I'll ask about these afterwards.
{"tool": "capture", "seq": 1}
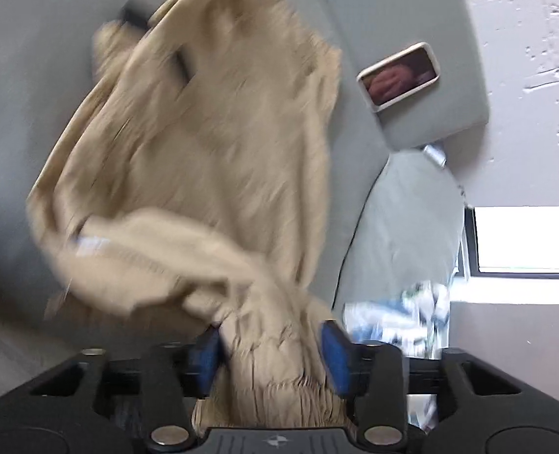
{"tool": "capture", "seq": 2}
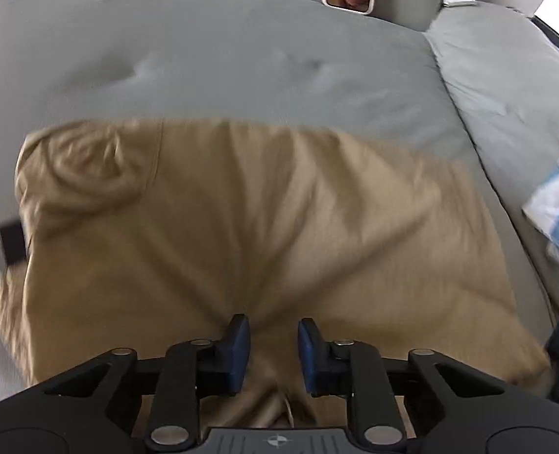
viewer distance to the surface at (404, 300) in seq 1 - 54.3 cm.
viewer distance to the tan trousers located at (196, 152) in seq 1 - 26.6 cm.
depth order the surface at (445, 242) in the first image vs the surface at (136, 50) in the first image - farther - The surface at (445, 242) in the first image.
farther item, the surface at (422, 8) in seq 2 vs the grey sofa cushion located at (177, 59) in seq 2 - The surface at (422, 8) in seq 2.
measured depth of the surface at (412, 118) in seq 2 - 38.6 cm.
